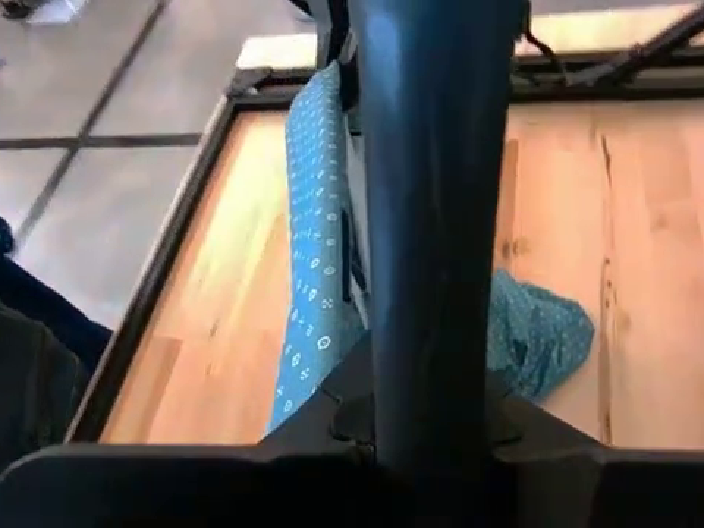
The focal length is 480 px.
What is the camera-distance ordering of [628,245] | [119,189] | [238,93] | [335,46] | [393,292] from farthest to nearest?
[119,189], [238,93], [628,245], [335,46], [393,292]

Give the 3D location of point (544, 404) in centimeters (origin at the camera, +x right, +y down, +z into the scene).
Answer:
(17.4, 12.7, 42.7)

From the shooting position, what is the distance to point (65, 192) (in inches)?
81.65

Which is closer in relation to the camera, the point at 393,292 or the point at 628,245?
the point at 393,292

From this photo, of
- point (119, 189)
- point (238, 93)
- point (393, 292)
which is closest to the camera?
point (393, 292)

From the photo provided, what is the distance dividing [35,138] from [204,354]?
2420 millimetres

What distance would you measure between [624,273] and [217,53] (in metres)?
2.399

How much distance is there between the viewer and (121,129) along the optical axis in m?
2.231

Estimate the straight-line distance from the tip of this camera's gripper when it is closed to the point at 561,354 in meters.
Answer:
0.364

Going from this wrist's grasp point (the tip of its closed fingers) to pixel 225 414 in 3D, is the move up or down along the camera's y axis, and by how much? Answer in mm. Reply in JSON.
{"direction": "down", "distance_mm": 136}

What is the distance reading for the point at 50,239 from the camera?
6.349ft

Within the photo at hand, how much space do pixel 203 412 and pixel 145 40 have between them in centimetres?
273.0

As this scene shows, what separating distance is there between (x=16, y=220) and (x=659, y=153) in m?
2.364

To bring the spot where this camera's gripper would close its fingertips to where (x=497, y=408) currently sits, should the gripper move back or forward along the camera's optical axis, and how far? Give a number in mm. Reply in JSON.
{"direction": "back", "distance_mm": 42}

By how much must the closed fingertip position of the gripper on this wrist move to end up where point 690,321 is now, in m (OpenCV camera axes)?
(0.304, 0.034, 0.329)

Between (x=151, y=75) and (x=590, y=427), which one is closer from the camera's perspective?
(x=590, y=427)

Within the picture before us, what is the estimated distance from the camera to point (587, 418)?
41.5cm

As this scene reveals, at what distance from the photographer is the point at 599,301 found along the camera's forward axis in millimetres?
466

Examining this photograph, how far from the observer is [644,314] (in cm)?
45.0

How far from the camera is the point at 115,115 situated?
7.558ft

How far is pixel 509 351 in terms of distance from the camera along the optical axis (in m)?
0.428

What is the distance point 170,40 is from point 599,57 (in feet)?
8.387

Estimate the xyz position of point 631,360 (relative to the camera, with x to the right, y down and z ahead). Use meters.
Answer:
(0.255, 0.088, 0.432)

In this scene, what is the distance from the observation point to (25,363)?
55.7 cm

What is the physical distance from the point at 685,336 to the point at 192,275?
20.99 inches

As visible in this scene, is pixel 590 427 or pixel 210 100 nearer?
pixel 590 427

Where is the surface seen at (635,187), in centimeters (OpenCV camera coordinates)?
(31.3, -8.5, 52.3)
